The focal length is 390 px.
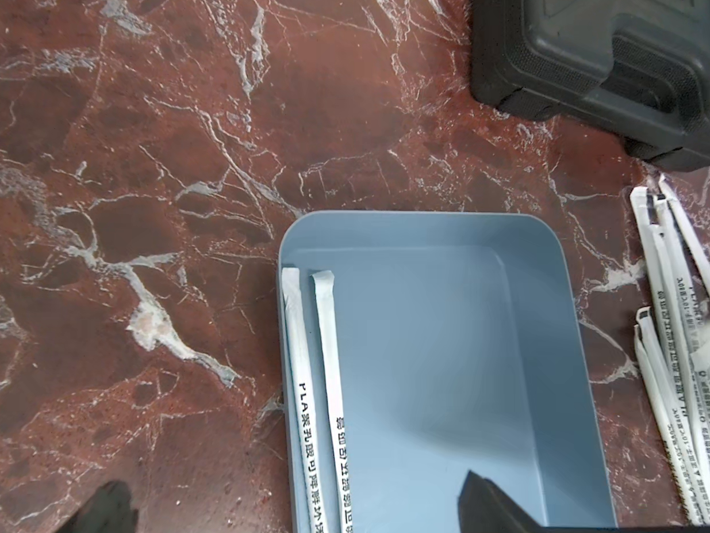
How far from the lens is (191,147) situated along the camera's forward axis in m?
0.23

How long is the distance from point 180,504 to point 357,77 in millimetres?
277

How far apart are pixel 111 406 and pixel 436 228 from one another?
0.21m

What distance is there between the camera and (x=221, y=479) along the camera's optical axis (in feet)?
0.64

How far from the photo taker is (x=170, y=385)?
0.19 metres

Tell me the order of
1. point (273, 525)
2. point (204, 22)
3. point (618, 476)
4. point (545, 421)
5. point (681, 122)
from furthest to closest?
point (681, 122)
point (618, 476)
point (545, 421)
point (204, 22)
point (273, 525)

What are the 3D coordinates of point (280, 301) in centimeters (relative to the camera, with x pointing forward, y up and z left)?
(21.4, -1.9, 4.3)

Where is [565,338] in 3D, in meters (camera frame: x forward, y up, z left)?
(0.260, -0.042, -0.126)

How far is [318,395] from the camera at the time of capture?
0.22 m

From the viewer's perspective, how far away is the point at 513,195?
319mm

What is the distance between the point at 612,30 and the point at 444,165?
0.14 m

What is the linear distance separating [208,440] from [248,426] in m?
0.02

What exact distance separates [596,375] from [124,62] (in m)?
0.38

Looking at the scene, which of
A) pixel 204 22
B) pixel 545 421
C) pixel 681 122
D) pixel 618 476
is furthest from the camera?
pixel 681 122

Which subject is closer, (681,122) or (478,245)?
(478,245)

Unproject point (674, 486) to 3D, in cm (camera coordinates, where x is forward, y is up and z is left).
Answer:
(32.1, -15.2, -23.1)

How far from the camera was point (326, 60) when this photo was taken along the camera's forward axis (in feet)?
0.91

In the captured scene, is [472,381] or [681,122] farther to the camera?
[681,122]

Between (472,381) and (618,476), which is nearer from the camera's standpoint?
(472,381)

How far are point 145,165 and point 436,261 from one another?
0.19 m

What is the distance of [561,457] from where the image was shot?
0.26 metres

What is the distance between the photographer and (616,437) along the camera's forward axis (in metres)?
0.31

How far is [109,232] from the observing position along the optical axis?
197 millimetres
